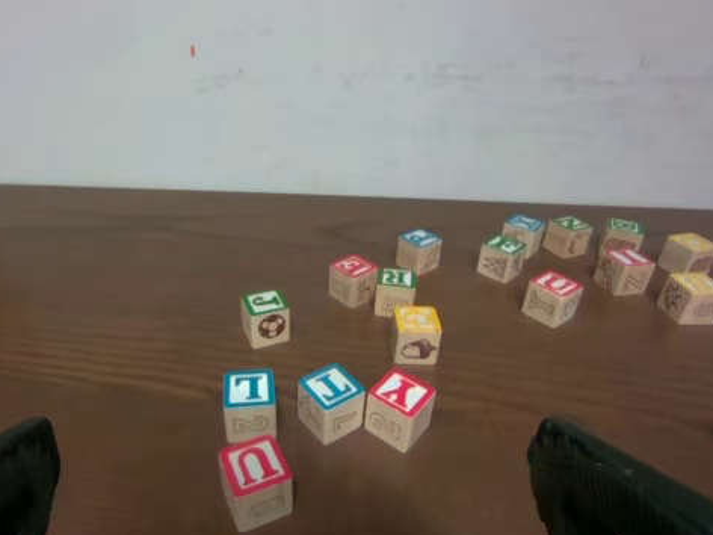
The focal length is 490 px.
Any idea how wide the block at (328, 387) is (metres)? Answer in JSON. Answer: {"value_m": 0.043}
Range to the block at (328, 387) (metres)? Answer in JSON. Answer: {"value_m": 0.294}
